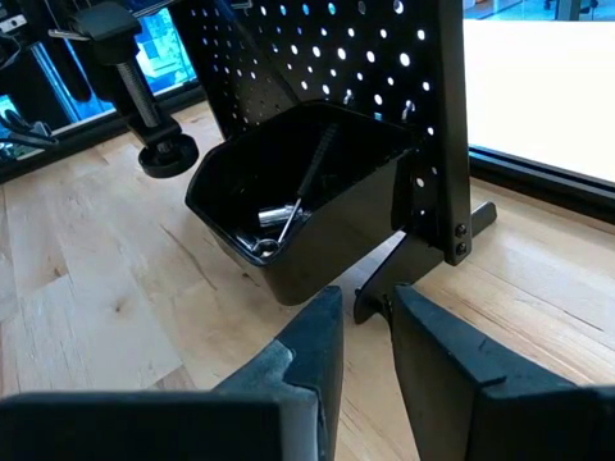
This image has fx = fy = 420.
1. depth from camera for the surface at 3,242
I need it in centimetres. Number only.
44.7
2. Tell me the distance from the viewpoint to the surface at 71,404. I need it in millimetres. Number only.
36
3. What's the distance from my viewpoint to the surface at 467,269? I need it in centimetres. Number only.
26.7
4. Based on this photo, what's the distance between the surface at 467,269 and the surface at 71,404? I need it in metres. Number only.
0.263
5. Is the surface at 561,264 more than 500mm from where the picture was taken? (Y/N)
N.
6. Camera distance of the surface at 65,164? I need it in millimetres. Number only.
594
